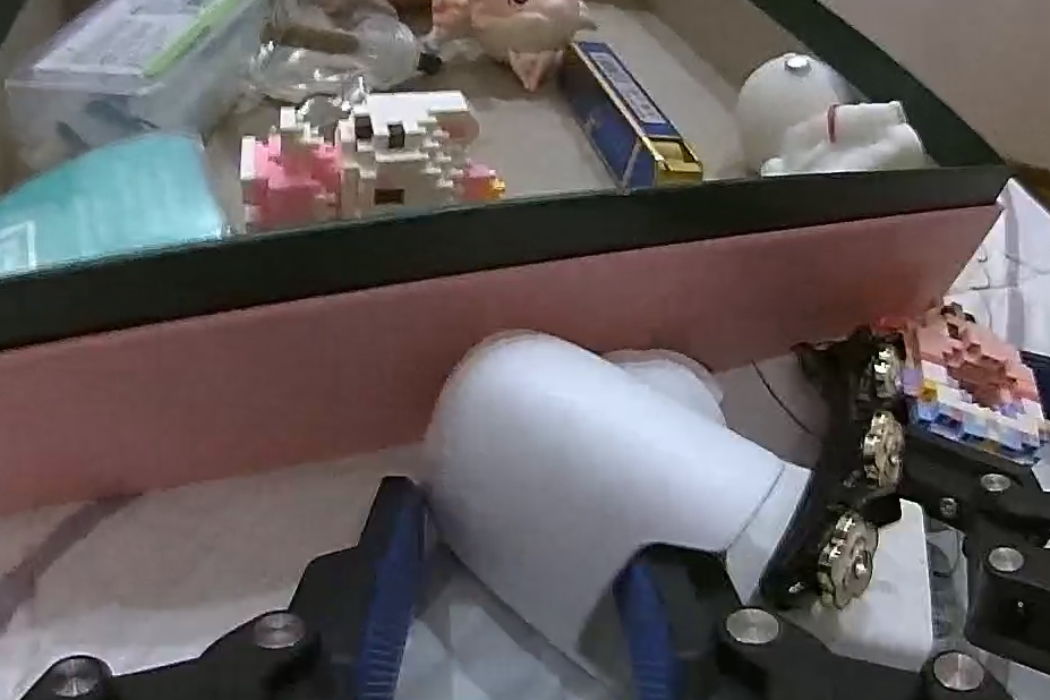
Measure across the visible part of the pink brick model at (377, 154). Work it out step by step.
Physical size ≈ 5.0 cm
Opposite edges: (240, 170), (469, 144)
Size in pixels = √((469 − 240)² + (170 − 144)²) = 230 px
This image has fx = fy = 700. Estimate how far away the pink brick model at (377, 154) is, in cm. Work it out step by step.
Distance from the camera = focal length × physical size ÷ size in pixels = 700 × 5.0 ÷ 230 = 15.2 cm
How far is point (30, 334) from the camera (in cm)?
8.7
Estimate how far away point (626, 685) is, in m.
0.11
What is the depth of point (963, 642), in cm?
12.4
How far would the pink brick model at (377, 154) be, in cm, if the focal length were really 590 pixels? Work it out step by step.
Distance from the camera = focal length × physical size ÷ size in pixels = 590 × 5.0 ÷ 230 = 12.8 cm
